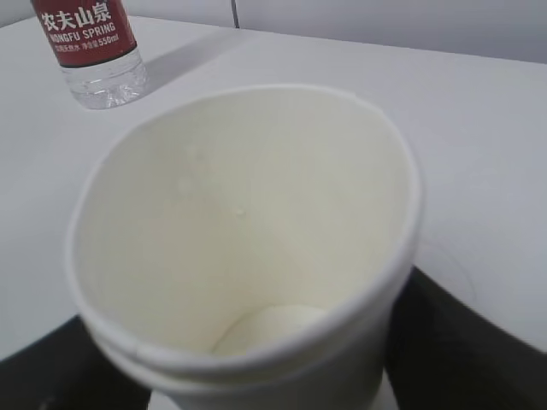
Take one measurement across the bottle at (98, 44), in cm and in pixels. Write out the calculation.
True size: about 6.1 cm
Opposite edges: (57, 59), (131, 33)
Apparent size = sqrt((131 - 57)^2 + (59 - 33)^2) = 78 px
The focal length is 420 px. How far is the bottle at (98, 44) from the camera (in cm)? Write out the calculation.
Depth = focal length * true size / apparent size = 420 * 6.1 / 78 = 32.8 cm
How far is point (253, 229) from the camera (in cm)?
13.9
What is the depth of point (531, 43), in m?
0.32
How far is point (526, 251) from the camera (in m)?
0.17
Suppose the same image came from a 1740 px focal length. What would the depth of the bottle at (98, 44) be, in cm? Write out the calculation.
Depth = focal length * true size / apparent size = 1740 * 6.1 / 78 = 136.1 cm
